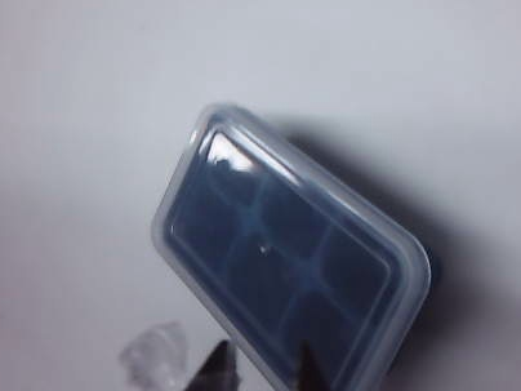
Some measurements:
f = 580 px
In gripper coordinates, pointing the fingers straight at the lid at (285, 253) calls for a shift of 0.4 centimeters to the left and 6.3 centimeters down.
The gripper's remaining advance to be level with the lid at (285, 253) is 8.6 centimeters.
